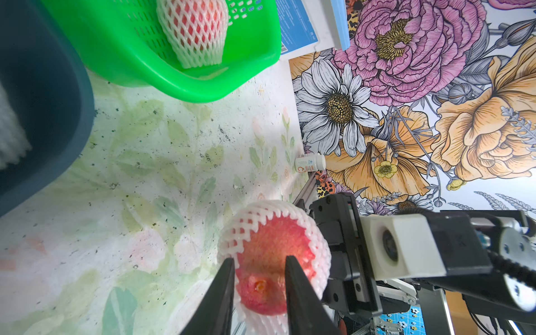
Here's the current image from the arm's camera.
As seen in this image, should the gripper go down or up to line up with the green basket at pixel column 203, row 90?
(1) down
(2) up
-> 2
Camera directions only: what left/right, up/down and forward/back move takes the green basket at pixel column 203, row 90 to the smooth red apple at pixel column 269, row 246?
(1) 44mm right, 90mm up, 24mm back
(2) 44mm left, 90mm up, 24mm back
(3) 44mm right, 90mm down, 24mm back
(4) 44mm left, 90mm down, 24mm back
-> 3
